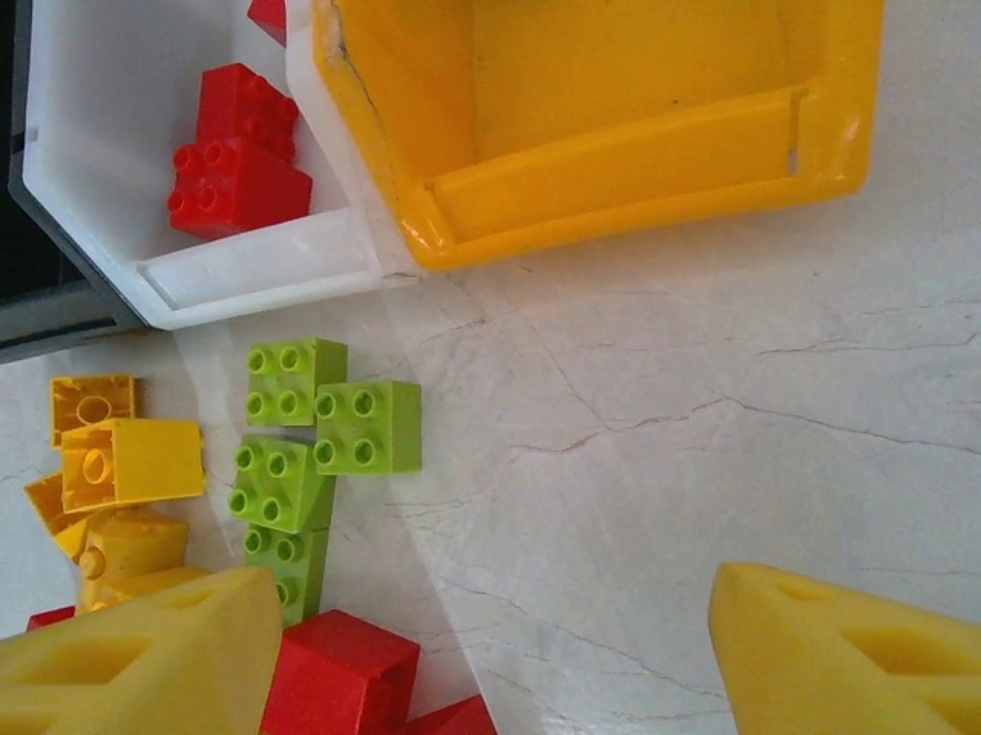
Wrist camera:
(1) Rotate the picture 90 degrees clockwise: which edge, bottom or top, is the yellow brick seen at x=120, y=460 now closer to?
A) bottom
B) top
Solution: B) top
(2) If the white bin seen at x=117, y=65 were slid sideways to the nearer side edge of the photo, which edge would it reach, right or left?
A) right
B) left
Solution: B) left
